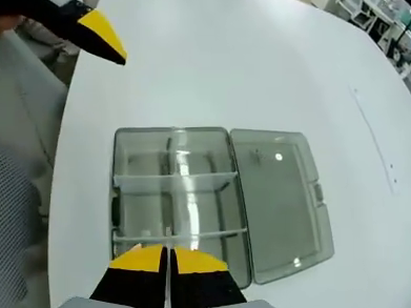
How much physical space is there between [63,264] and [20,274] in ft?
0.18

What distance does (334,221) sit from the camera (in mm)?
267

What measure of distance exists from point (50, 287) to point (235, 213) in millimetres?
208

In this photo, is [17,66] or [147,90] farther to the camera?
[147,90]

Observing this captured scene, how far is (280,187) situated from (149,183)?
0.14m

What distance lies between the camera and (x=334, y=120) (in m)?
0.36

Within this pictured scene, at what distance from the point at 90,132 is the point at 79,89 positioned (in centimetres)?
7.8

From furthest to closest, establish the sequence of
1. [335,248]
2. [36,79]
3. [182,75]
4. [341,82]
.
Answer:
[341,82], [182,75], [335,248], [36,79]

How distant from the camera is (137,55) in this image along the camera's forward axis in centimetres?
32.2

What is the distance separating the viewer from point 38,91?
0.22 metres

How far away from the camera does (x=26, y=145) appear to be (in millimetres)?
199

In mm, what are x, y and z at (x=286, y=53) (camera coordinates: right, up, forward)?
(180, 208, 420)

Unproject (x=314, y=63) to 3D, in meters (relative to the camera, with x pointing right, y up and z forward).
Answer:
(0.258, 0.200, 0.436)

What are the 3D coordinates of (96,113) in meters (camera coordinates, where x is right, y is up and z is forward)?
(-0.139, 0.053, 0.258)

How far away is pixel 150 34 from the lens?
0.36 meters

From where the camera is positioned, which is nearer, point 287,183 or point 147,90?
point 287,183

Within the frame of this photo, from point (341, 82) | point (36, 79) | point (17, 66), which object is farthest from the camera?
point (341, 82)

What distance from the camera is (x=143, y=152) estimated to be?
0.25m

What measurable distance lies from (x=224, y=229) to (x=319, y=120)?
0.25 metres

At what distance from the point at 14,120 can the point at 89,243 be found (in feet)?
0.54

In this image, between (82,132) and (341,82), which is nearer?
(82,132)

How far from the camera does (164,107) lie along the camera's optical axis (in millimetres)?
284

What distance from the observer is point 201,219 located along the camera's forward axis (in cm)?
22.9
